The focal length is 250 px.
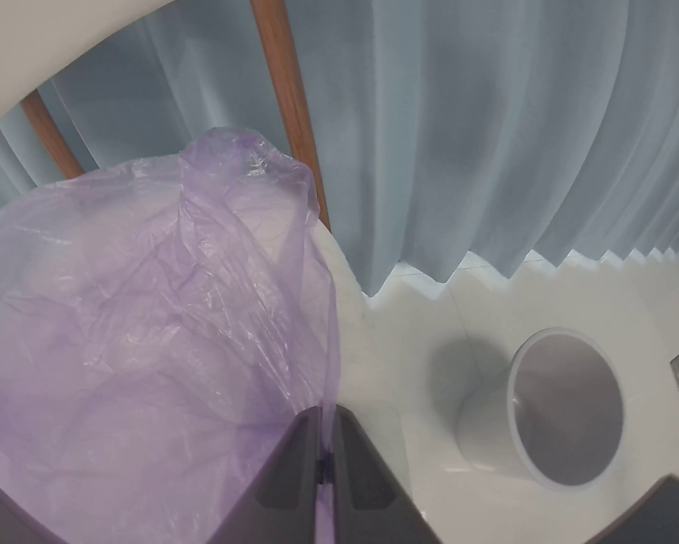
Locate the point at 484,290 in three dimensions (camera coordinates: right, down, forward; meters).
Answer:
(0.391, 0.046, 0.625)

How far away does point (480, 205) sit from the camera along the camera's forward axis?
1.366 ft

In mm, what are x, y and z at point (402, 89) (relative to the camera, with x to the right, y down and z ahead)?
(87, -245, 290)

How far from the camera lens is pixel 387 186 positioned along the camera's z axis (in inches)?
14.89

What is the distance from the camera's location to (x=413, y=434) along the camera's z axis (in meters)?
0.43

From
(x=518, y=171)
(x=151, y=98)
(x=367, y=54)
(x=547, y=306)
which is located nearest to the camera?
(x=367, y=54)

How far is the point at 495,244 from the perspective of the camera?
23.26 inches

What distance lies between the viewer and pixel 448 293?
0.63 meters

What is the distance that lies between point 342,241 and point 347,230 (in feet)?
0.12

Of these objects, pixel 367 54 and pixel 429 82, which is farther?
pixel 429 82

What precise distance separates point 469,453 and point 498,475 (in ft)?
0.34

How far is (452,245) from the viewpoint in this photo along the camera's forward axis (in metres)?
0.51

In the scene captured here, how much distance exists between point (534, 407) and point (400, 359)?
30.9cm

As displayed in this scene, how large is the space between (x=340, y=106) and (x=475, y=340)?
1.808 ft

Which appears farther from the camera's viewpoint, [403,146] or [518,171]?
[518,171]

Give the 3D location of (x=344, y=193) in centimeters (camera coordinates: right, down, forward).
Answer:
(0.9, -13.5, 42.0)

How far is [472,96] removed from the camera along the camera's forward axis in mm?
295

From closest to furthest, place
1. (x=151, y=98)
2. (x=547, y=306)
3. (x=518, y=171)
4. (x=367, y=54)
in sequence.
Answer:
(x=367, y=54) → (x=151, y=98) → (x=518, y=171) → (x=547, y=306)

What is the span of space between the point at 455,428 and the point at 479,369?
0.14 metres

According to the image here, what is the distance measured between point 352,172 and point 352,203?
61mm

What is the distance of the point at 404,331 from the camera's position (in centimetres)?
57.2

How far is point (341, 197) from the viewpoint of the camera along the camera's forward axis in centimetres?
43.1

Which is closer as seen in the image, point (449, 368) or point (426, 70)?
point (426, 70)
